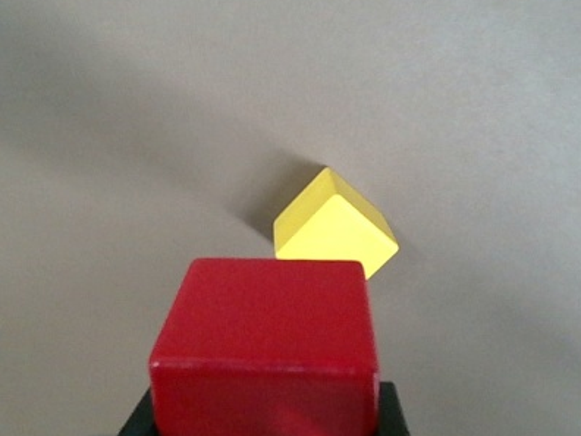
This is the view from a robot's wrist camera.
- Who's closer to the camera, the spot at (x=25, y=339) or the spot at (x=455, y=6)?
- the spot at (x=455, y=6)
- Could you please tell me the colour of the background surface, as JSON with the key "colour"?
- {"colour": "grey"}
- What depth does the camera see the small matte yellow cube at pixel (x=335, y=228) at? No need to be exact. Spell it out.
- two hundred ninety-five millimetres
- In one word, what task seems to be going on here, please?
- Stacking
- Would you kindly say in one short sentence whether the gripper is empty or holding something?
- The gripper appears to be holding something.
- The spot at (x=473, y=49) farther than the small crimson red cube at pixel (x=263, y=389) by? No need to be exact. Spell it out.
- one hundred ninety-one millimetres
